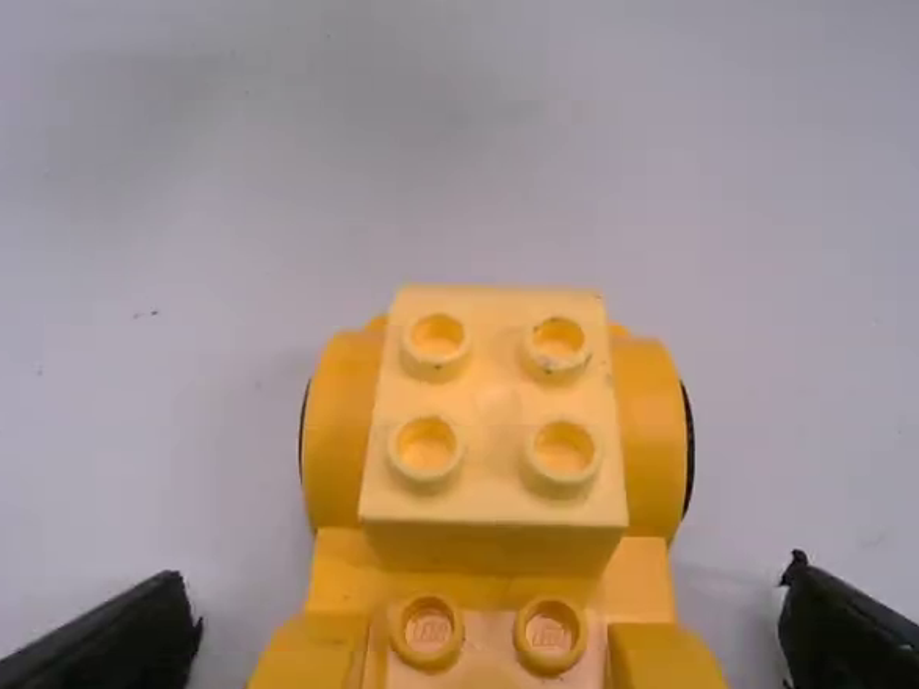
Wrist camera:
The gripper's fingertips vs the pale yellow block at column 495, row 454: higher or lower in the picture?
lower

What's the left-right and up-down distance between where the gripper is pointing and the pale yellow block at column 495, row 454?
right: 0.1 centimetres, then up: 3.0 centimetres

